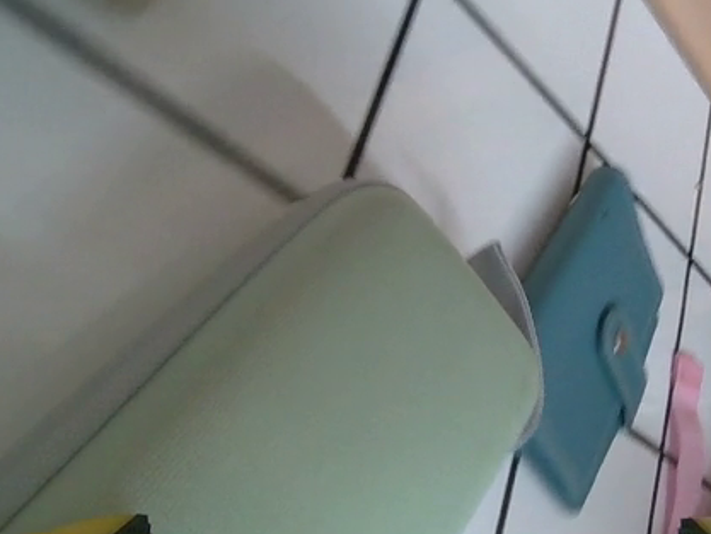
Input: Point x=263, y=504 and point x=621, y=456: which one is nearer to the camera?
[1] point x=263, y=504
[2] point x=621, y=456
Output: 1
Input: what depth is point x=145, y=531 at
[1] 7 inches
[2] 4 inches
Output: 2
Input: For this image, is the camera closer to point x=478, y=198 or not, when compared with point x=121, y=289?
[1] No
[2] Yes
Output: 1
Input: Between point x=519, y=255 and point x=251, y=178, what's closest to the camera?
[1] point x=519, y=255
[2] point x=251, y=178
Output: 2
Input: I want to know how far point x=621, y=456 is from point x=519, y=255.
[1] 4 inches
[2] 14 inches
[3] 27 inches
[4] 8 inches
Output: 1
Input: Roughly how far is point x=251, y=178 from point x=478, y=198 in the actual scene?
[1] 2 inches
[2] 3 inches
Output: 2
